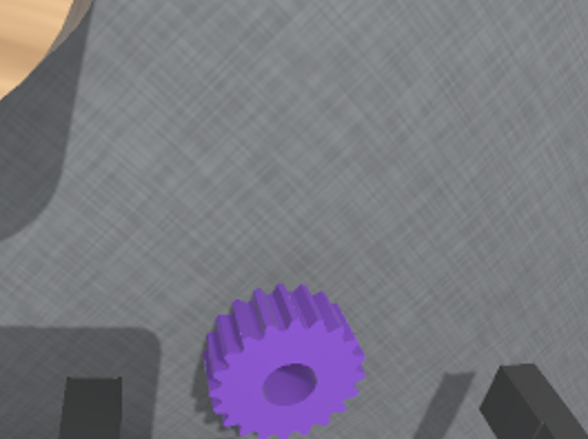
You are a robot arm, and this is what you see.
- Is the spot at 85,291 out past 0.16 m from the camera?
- No.
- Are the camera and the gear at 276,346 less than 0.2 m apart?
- Yes.
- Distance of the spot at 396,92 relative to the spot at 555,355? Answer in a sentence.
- distance from the spot at 555,355 to the spot at 396,92 is roughly 0.12 m
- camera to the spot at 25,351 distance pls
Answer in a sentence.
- In camera coordinates, the spot at 25,351 has a depth of 0.13 m.
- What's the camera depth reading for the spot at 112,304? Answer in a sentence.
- The z-distance from the camera to the spot at 112,304 is 0.13 m.
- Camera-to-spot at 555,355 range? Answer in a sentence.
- The spot at 555,355 has a depth from the camera of 0.18 m.
